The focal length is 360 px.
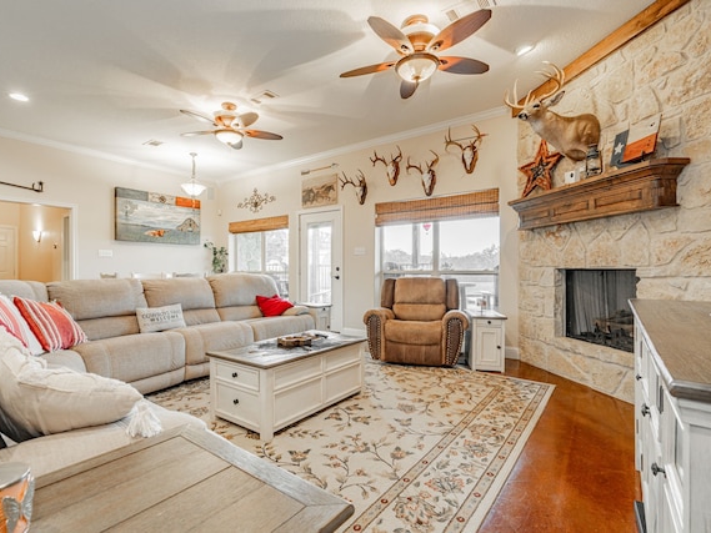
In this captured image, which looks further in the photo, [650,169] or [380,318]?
[380,318]

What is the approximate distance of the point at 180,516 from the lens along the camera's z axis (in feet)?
2.01

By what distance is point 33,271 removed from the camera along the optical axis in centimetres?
694

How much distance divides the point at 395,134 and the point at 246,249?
3.77 meters

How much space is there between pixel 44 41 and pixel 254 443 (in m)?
3.54

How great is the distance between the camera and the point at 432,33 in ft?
8.77

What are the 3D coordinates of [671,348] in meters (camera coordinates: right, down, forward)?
(0.74, 0.19, 0.87)

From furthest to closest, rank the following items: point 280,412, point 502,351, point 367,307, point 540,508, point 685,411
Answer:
point 367,307, point 502,351, point 280,412, point 540,508, point 685,411

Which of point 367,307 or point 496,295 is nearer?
point 496,295

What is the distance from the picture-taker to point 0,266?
22.7 feet

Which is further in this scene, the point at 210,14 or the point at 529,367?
the point at 529,367

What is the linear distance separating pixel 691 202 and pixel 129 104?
521 centimetres

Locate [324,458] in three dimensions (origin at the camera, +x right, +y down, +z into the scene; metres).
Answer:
(-0.18, 1.08, 1.99)

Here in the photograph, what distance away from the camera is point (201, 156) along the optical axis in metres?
5.80

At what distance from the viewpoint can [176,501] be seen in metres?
0.65

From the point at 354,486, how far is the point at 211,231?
21.2 ft

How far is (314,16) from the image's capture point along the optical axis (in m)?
2.61

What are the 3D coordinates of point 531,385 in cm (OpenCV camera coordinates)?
(156, 106, 324)

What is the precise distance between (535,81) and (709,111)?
1622 mm

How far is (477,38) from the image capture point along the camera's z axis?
116 inches

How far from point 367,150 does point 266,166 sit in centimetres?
213

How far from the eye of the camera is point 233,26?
2708 millimetres

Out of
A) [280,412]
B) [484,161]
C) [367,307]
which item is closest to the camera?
[280,412]
